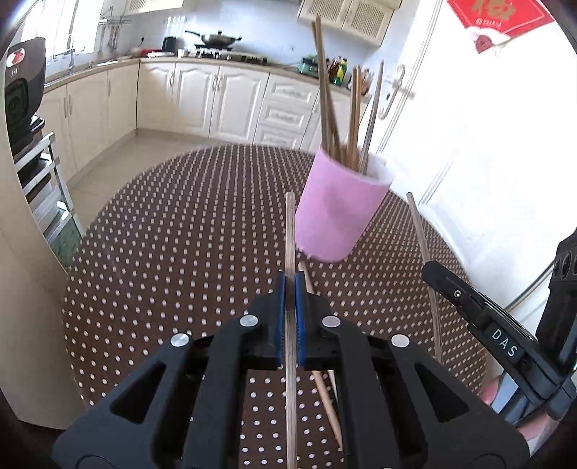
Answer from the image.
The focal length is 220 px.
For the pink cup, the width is 3.1 inches.
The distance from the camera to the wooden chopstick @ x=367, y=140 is 9.6 inches.
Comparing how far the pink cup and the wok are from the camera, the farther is the wok.
